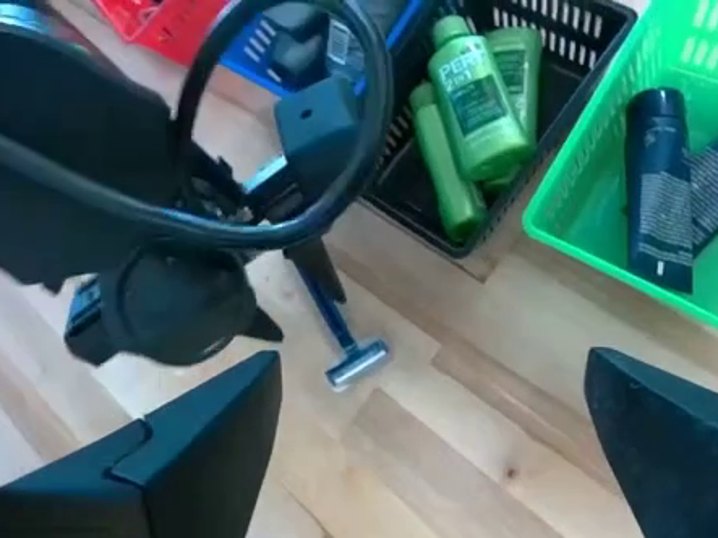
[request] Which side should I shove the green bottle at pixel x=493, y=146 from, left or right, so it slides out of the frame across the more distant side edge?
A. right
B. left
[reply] A. right
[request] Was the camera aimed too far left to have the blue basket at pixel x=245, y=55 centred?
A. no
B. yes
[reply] A. no
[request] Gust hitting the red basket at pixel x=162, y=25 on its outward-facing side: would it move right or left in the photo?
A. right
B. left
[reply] A. right
